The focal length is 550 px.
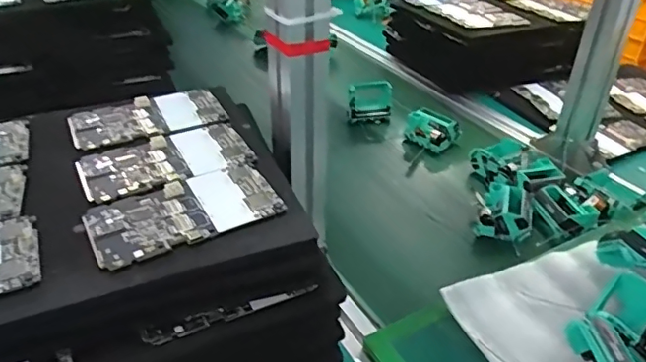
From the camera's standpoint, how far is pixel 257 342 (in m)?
0.412

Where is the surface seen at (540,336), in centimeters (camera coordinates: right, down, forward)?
(19.9, 14.3, 50.6)

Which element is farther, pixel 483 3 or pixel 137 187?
pixel 483 3

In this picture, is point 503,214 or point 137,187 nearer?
point 137,187

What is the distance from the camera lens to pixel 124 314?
0.353 meters

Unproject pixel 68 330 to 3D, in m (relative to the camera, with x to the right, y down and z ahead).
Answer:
(-0.158, 0.092, 0.341)

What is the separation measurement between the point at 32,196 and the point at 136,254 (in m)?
0.099

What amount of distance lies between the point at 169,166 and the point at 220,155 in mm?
40

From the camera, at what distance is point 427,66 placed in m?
1.026

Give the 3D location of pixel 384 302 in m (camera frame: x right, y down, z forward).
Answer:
(0.084, 0.166, 0.754)

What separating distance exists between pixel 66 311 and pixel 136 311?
0.042 m

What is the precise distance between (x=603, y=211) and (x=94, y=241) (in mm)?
585

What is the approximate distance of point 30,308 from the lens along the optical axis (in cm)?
32.4

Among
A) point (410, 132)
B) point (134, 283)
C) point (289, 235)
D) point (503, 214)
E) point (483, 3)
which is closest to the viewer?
point (134, 283)

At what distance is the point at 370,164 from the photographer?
0.798m

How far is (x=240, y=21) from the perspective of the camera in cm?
121.3

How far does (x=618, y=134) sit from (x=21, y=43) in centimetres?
83.2

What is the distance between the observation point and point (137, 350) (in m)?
0.370

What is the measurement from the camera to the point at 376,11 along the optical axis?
1265 mm

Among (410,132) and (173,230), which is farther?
(410,132)

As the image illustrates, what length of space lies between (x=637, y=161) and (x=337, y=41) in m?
0.572

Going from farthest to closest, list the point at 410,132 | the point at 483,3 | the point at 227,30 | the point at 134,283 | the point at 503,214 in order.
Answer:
the point at 227,30
the point at 483,3
the point at 410,132
the point at 503,214
the point at 134,283

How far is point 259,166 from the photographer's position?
0.442m
